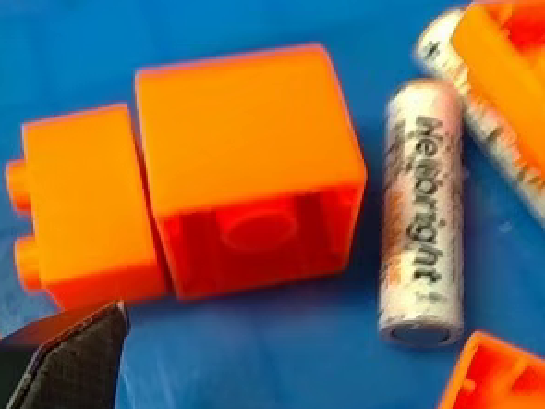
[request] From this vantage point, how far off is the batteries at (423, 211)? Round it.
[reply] Approximately 13 centimeters
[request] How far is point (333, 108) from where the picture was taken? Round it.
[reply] Approximately 12 centimeters
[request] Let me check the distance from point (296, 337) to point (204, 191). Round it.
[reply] Approximately 3 centimeters
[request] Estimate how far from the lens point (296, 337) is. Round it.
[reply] Approximately 13 centimeters
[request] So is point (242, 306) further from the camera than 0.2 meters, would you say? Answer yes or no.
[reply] No
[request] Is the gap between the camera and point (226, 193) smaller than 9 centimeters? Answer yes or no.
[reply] No
